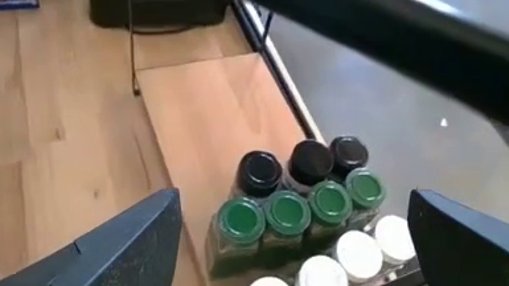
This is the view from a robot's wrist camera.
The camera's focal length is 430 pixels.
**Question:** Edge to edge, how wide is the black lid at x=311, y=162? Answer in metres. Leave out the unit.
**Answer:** 0.041

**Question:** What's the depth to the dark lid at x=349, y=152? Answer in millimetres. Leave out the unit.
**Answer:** 455

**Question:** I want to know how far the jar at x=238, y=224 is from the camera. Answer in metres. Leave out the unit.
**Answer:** 0.383

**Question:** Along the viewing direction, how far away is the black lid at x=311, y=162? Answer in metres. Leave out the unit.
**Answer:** 0.434

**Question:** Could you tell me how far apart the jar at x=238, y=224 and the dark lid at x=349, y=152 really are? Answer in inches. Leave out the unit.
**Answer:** 5.8

